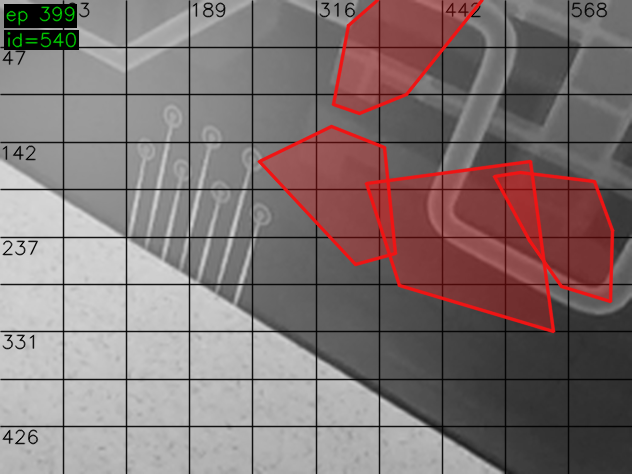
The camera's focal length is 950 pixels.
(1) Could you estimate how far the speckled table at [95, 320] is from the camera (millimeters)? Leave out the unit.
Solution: 694
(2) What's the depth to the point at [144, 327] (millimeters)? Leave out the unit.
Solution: 701
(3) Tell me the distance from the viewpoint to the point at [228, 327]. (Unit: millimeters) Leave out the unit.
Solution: 726
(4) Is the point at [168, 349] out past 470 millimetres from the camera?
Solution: yes
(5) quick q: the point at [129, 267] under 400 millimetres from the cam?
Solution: no
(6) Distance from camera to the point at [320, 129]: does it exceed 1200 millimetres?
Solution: no
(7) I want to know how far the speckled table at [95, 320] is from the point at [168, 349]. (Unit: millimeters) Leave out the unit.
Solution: 59
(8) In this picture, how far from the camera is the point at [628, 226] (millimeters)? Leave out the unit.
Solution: 575
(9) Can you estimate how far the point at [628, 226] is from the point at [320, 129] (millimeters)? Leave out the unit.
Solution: 200
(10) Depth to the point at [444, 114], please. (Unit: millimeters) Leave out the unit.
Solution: 603
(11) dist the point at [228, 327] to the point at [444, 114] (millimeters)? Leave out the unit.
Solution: 238
